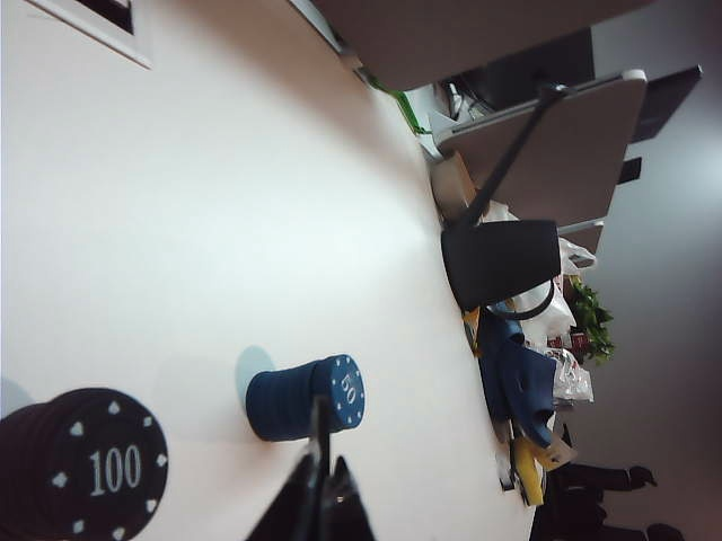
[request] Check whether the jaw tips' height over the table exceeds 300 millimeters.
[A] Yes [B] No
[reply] [B]
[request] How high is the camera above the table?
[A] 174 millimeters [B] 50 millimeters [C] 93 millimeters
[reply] [A]
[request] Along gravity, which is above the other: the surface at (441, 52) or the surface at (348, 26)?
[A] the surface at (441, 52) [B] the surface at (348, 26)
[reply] [A]
